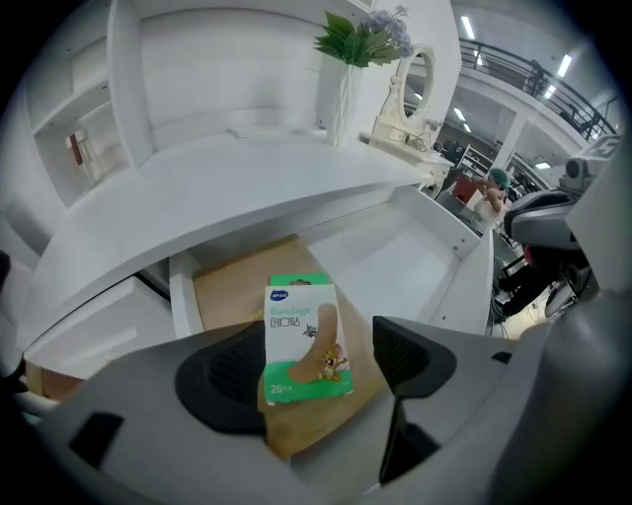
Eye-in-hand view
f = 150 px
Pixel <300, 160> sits 23 centimeters from the camera.
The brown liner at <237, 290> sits 16 centimeters from the camera.
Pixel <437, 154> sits 101 centimeters from the camera.
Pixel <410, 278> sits 26 centimeters from the camera.
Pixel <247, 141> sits 31 centimeters from the camera.
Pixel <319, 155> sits 26 centimeters from the camera.
